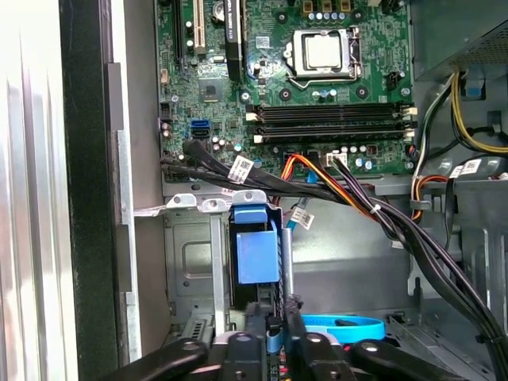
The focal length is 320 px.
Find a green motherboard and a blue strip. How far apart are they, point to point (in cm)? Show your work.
Green motherboard: at (198, 91), depth ≈ 29.7 cm
Blue strip: at (369, 329), depth ≈ 16.6 cm
Offset in the image plane ≈ 20.4 cm
Depth offset = 29.7 − 16.6 = 13.1 cm
Straight-line distance = √(offset in the image plane² + depth offset²) = √(20.4² + 13.1²) = 24.2 cm
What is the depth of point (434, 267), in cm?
20.6
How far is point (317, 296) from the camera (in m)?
0.32
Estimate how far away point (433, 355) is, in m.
0.24
